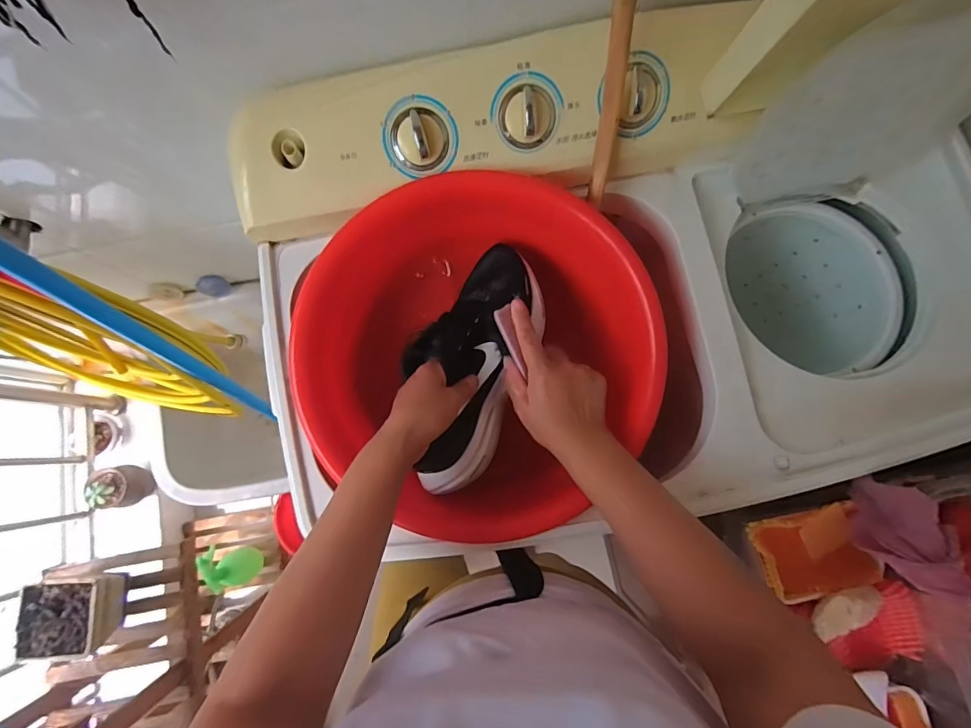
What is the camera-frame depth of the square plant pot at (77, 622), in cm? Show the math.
Edges: (17, 616), (124, 616)
Actual size parallel to the image plane ~ 18.0 cm
Apparent size = 124 - 17 = 107 px
Focal length ~ 440 px
Depth = focal length * actual size / apparent size = 440 * 18.0 / 107 = 74.0 cm
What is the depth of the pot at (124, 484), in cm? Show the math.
Edges: (84, 492), (155, 481)
Actual size parallel to the image plane ~ 17.0 cm
Apparent size = sqrt((155 - 84)**2 + (492 - 481)**2) = 72 px
Depth = focal length * actual size / apparent size = 440 * 17.0 / 72 = 103.9 cm
